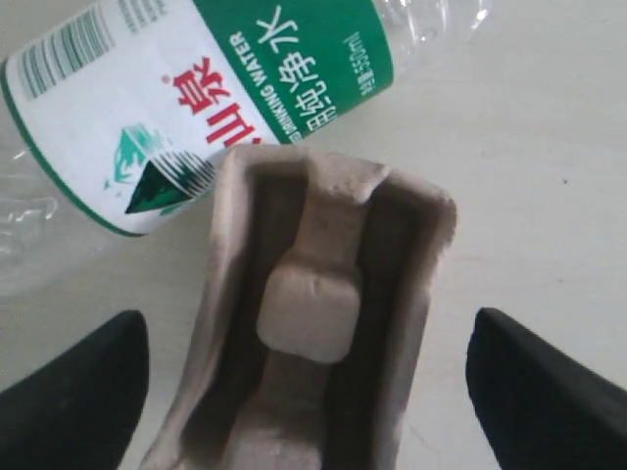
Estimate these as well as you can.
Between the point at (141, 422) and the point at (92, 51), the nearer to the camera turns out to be the point at (92, 51).
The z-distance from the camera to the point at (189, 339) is 179 mm.
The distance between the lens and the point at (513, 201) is 169 mm.
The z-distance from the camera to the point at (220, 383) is 143 mm.
